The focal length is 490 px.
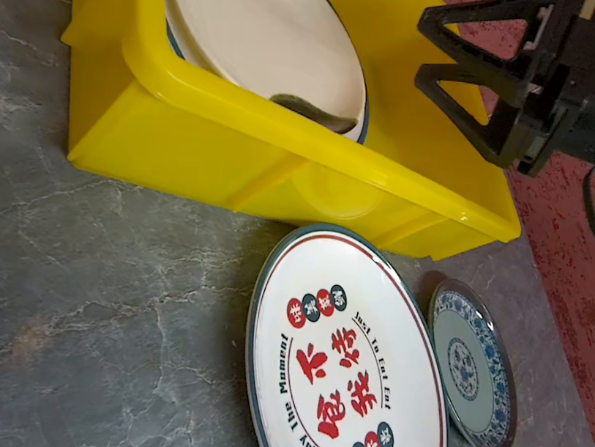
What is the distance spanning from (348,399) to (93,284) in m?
0.181

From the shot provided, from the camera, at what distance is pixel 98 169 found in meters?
0.254

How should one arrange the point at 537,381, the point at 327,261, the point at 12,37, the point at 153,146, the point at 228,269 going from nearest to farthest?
the point at 153,146 → the point at 12,37 → the point at 228,269 → the point at 327,261 → the point at 537,381

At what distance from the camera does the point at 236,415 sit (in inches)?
10.65

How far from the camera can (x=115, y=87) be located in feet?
0.673

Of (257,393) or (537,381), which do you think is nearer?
(257,393)

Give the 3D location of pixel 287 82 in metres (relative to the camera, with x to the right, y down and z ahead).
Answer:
(-0.006, -0.089, 0.334)

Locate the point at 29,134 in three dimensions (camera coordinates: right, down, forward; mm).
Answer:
(-130, -40, 244)

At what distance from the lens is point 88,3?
23.9cm

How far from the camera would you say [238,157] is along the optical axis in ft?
0.830

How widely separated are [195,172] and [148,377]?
10.0 centimetres

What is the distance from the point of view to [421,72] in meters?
0.358

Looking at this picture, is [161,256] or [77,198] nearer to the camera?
[77,198]

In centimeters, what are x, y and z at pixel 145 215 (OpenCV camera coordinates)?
(-8.3, -0.4, 27.4)

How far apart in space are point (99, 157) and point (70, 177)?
2.1 centimetres

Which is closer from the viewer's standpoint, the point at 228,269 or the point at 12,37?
the point at 12,37

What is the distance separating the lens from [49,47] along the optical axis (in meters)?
0.268

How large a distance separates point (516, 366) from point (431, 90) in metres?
0.359

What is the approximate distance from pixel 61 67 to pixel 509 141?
26.3cm

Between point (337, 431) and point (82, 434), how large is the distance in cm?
16.0

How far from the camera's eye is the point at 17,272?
0.218 meters

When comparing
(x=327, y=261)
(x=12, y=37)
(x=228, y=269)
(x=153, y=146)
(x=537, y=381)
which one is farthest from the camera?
(x=537, y=381)

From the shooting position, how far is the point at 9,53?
0.823 feet
